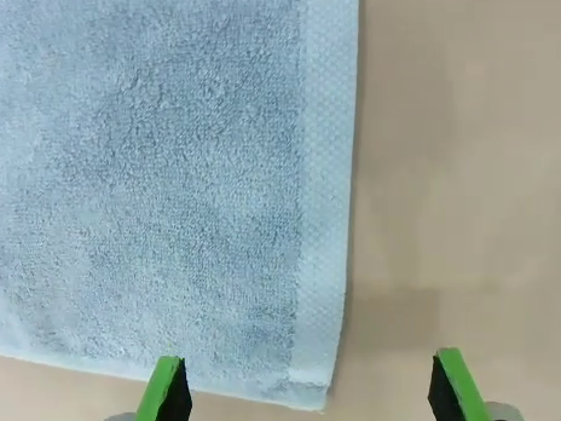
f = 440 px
the towel at pixel (129,150) depth: 158mm
depth reading for the spot at pixel (353,63): 142mm
farther from camera (the spot at pixel (180,230) vs the spot at pixel (411,80)): the spot at pixel (180,230)
